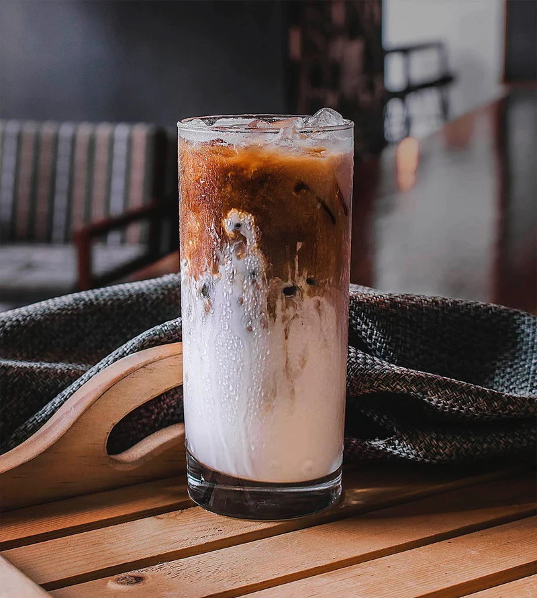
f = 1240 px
Less than 1000 millimetres between the lens and the point at 2,345?
Answer: Yep.
Would you say the glass base sits under 240 millimetres away from the camera?
Answer: Nope.
the depth at the point at 244,280? (in mm) Just the number.
Answer: 450
What distance separates the glass rim from the camera? (in mm) Just the number.
Answer: 442
What's the distance from my viewpoint to the ice cube near 325,119? (in mm) Just the number.
Answer: 470
Find the depth of the iced coffee drink. (in mm) Just the number.
Answer: 451
Tell me the distance between the camera and the point at 148,350. (in mm) Just the number.
Answer: 501
